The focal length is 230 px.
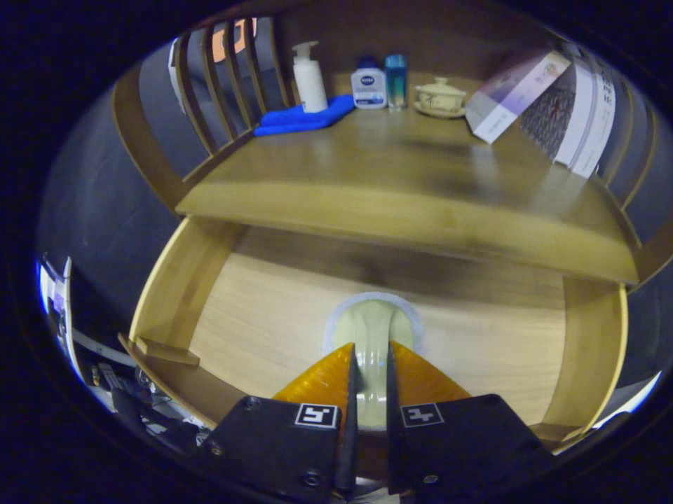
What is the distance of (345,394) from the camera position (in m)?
0.078

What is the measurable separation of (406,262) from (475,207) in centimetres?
13.1

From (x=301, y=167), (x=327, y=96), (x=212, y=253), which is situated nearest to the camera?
(x=301, y=167)

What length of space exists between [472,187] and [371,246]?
6.07 inches

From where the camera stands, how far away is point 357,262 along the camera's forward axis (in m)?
0.277

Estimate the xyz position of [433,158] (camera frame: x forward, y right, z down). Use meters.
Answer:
(0.194, 0.094, -0.110)

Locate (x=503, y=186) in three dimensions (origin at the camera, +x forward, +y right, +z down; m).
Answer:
(0.154, 0.148, -0.071)

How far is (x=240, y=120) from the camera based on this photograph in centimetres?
28.5

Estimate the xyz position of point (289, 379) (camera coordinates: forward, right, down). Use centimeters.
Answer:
(21.0, -6.0, 16.2)

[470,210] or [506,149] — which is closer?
[470,210]

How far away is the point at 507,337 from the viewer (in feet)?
0.596

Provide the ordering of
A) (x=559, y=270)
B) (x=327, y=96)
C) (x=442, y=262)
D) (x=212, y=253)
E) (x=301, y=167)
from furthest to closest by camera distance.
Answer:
(x=327, y=96), (x=212, y=253), (x=442, y=262), (x=301, y=167), (x=559, y=270)

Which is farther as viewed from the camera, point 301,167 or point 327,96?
point 327,96

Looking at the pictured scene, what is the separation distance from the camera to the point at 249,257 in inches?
12.48

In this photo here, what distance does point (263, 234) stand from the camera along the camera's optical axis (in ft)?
1.102

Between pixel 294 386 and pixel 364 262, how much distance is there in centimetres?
20.5

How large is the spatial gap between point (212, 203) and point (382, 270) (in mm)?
217

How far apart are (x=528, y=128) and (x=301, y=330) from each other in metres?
0.482

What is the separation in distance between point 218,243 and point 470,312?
1.132ft

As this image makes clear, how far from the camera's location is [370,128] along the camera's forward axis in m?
0.264

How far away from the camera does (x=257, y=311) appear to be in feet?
0.873

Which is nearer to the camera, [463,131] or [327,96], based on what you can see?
[463,131]

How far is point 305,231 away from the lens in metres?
0.169
